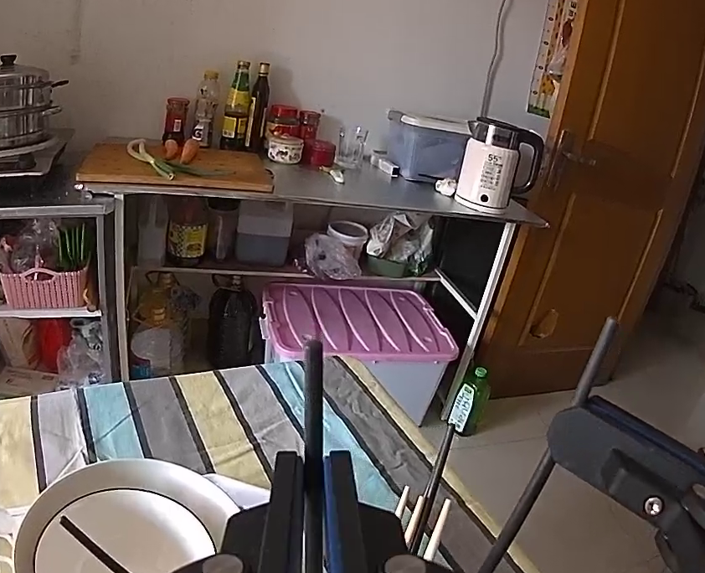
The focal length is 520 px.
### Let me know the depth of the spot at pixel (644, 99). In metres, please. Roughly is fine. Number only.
1.40

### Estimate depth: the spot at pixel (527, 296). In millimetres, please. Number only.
1624

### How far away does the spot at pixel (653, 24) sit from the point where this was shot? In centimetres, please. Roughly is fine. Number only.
128

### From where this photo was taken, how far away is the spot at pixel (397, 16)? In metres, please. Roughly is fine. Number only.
1.44

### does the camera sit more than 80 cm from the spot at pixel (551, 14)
Yes.

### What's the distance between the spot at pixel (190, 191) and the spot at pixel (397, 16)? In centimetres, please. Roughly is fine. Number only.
90

